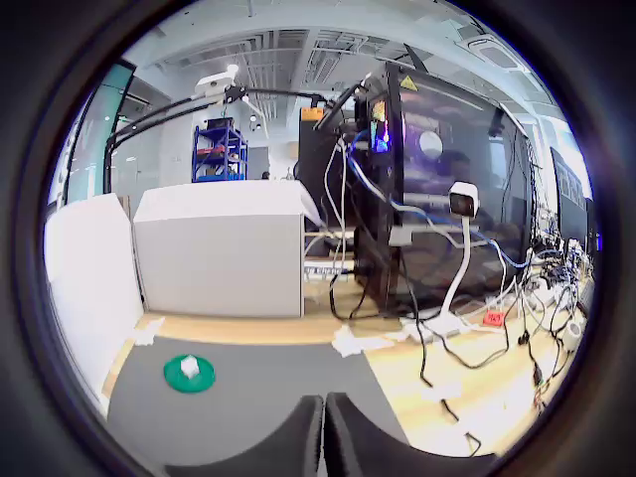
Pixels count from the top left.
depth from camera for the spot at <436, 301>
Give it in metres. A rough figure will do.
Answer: The camera is 0.52 metres from the spot at <436, 301>.
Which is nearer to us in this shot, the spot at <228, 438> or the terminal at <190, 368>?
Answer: It looks like the spot at <228, 438> is nearer.
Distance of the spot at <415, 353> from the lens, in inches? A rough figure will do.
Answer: Roughly 15 inches.
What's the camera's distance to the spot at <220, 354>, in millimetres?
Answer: About 372 millimetres from the camera.
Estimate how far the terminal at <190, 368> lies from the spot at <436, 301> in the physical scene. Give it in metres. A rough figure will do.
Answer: Just about 0.47 metres.
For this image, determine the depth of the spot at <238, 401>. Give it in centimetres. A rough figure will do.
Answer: Roughly 27 centimetres.
